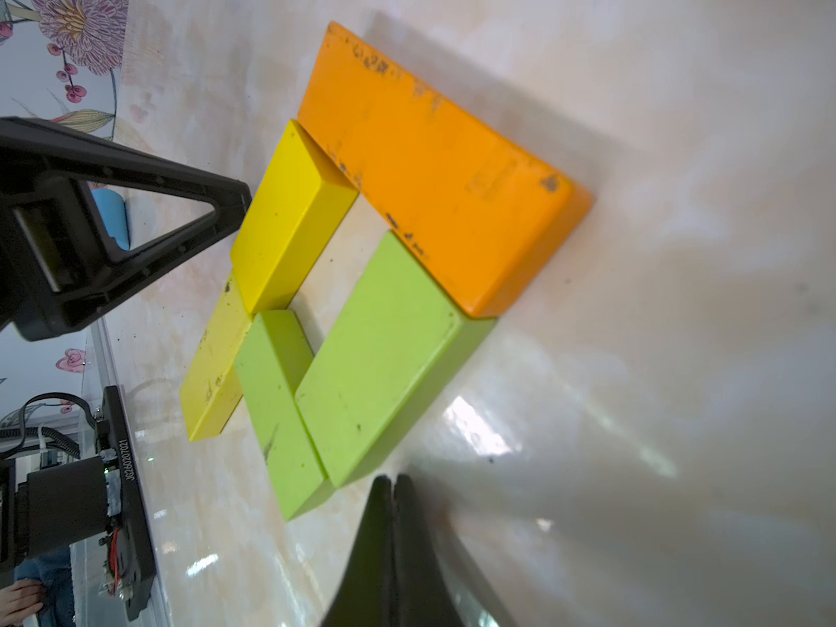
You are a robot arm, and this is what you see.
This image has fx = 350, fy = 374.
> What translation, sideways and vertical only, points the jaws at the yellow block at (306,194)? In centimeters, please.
Left by 2.9 cm, then up by 6.8 cm
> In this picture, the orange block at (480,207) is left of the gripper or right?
Right
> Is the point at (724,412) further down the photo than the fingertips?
No
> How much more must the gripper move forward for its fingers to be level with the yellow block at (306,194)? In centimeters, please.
4.6 cm
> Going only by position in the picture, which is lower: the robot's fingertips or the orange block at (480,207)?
The robot's fingertips
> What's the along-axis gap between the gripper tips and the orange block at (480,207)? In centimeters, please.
0.5 cm
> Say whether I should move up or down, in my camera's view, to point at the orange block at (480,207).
Up
